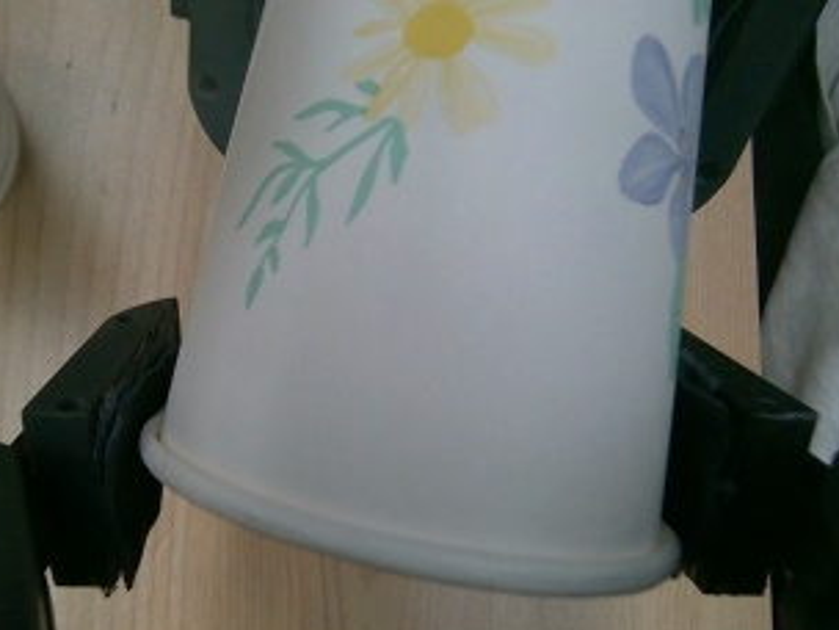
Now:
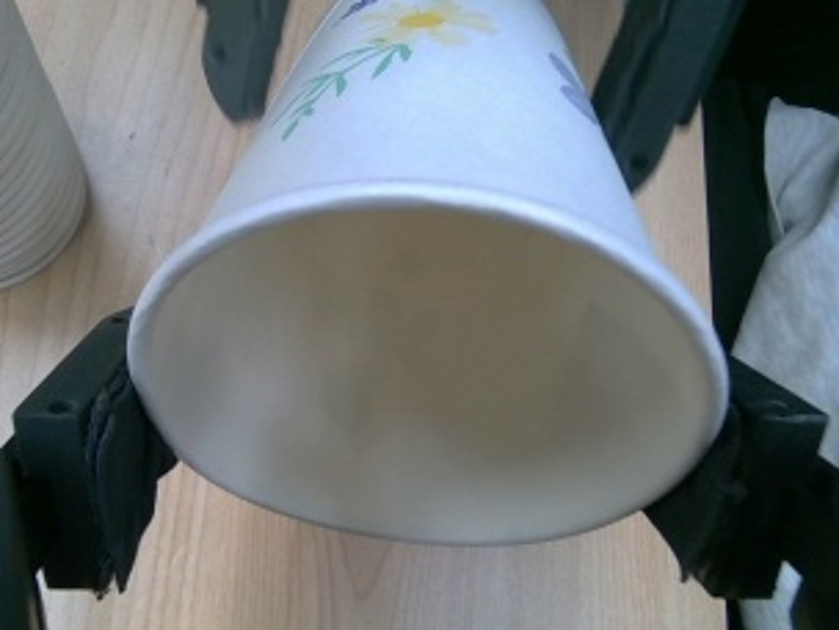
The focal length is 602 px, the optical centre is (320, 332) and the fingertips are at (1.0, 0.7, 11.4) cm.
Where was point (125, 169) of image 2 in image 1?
[64, 106]
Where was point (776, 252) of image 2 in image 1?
[833, 159]
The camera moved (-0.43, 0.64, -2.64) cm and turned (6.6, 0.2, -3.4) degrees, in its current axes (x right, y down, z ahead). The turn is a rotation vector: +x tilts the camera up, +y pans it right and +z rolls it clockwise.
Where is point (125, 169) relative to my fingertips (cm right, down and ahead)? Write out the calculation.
Same point in image 1: (64, 106)
Lens distortion: small
With the camera's turn undone = (64, 106) rotated by (-6.6, -0.2, 3.4) degrees = (82, 168)
Disparity in x = 82 - 125 = -43 px
Pixels from centre = 82 - 320 = -238 px
Depth = (focal length * move right - pixels from centre * move ahead) / disparity = (602 * (-0.43) - (-238) * (-2.64)) / (-43) = (-258.86 - 628.32) / (-43) = -887.18 / (-43) = 20.6 cm
Right of the camera = (x - centre x) * depth / focal length = (125 - 320) * 20.6 / 602 = -6.7 cm
Down from the camera = (y - centre y) * depth / focal length = (169 - 332) * 20.6 / 602 = -5.6 cm
Offset = (right, down, depth) - fingertips = (-6.7, -5.6, 20.6) - (1.0, 0.7, 11.4) = (-7.7, -6.3, 9.2) cm
Between the fingers? no
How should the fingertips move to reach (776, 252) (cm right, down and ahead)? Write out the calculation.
Same point in image 1: (833, 159)
Lens distortion: small
With the camera's turn undone = (833, 159) rotated by (-6.6, -0.2, 3.4) degrees = (825, 262)
Disparity in x = 825 - 776 = 49 px
Pixels from centre = 825 - 320 = 505 px
Depth = (focal length * move right - pixels from centre * move ahead) / disparity = (602 * (-0.43) - 505 * (-2.64)) / 49 = (-258.86 - (-1333.2)) / 49 = 1074.34 / 49 = 21.9 cm
Right of the camera: about 16.9 cm
Down from the camera: about -2.9 cm
Offset = (right, down, depth) - fingertips = (16.9, -2.9, 21.9) - (1.0, 0.7, 11.4) = (15.9, -3.6, 10.5) cm
Between the fingers? no
